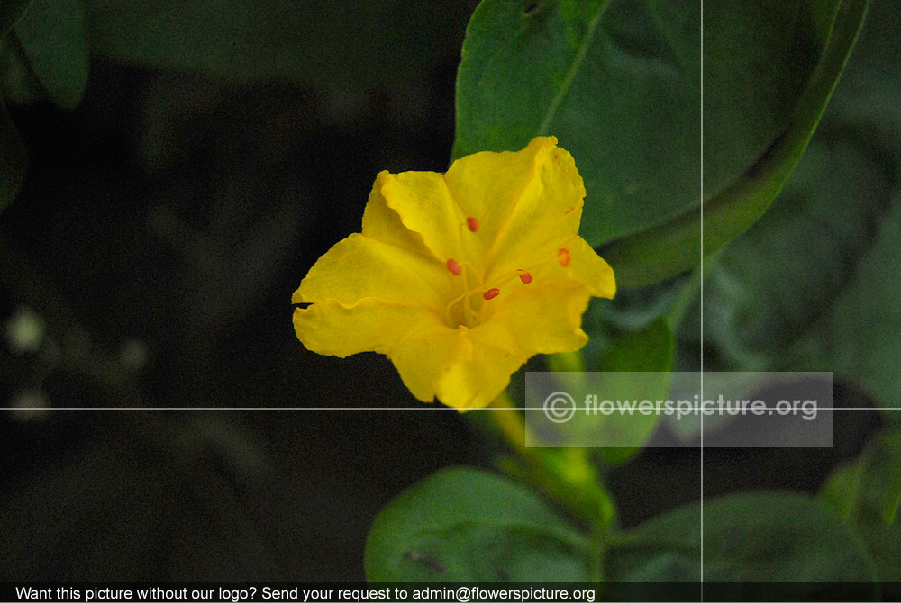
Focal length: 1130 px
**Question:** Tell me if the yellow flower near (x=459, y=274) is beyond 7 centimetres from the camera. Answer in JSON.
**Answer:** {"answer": true}

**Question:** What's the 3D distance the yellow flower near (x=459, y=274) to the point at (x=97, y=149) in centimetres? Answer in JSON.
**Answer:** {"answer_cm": 4.3}

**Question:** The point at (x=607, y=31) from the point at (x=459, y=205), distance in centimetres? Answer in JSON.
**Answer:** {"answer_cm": 2.2}

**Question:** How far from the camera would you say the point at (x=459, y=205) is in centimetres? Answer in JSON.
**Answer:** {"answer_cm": 10.8}

